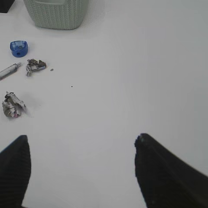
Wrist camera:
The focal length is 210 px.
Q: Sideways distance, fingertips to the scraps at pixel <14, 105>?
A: 11.5 cm to the left
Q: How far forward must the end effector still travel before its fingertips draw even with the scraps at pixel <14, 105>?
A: roughly 24.0 cm
